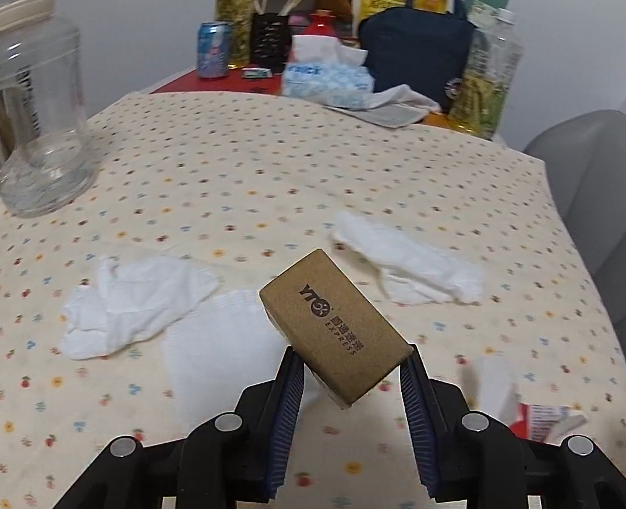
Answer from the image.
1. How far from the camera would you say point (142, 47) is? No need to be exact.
Point (142, 47) sits about 89 cm away.
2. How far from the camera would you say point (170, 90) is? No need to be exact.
Point (170, 90) sits about 57 cm away.
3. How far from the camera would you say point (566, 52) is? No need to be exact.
Point (566, 52) sits about 70 cm away.
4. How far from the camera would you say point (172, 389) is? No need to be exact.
Point (172, 389) sits about 18 cm away.
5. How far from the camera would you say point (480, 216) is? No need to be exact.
Point (480, 216) sits about 34 cm away.
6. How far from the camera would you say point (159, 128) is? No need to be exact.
Point (159, 128) sits about 43 cm away.
